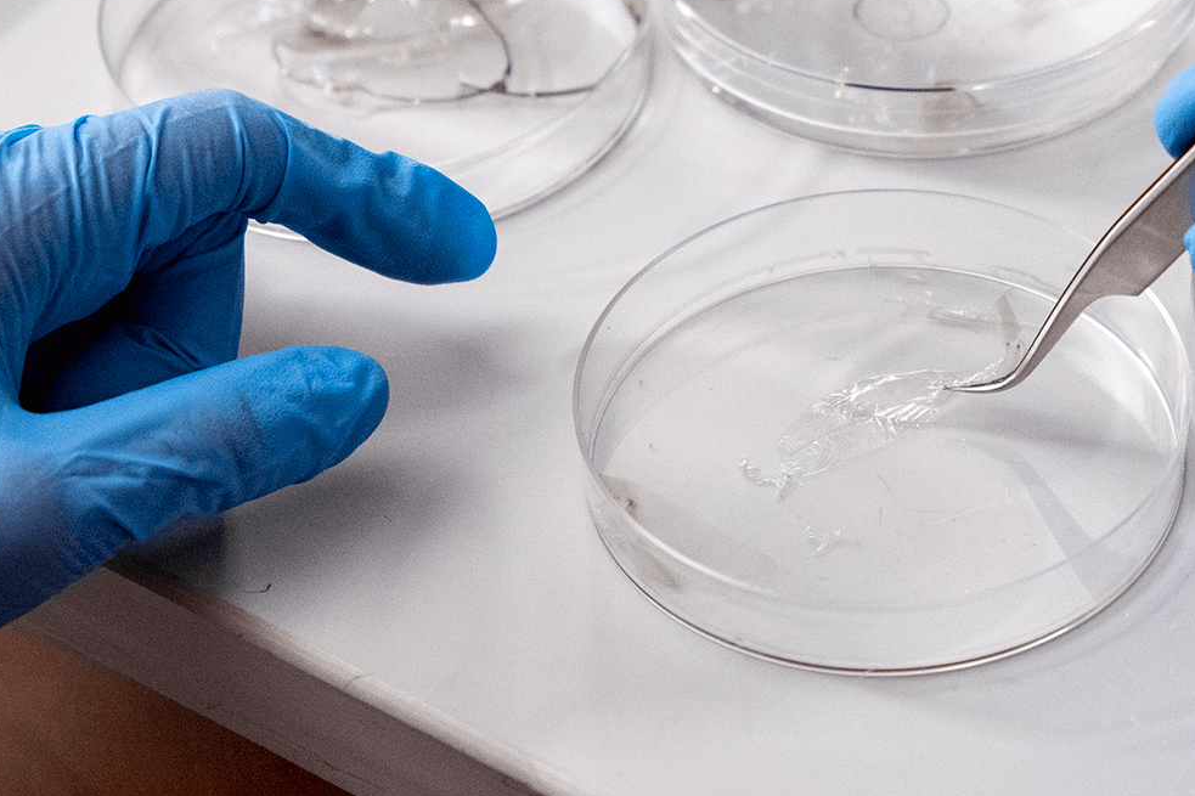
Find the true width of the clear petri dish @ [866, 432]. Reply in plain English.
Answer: Somewhere near 94 mm.
